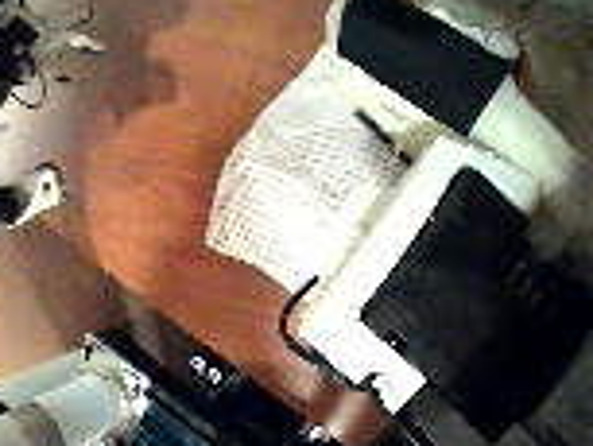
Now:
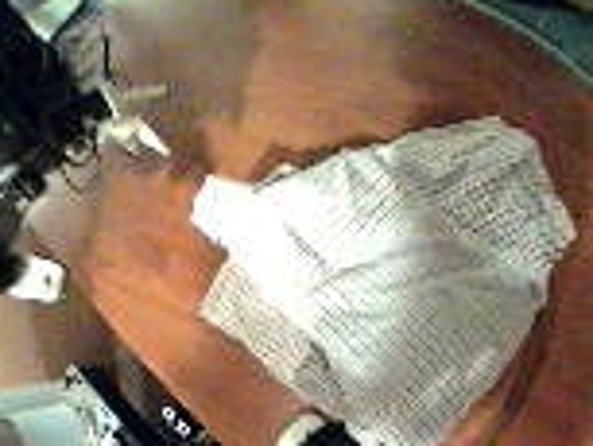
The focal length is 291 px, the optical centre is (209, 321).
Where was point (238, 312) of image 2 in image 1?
[248, 235]
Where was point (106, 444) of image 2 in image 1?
[139, 405]
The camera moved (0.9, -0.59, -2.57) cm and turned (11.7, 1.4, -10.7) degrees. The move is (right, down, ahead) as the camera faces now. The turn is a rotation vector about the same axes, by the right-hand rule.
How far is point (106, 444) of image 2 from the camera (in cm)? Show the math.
Match in image 1: (139, 405)
Lens distortion: too large to triangulate
Depth by eye ≈ 40.4 cm
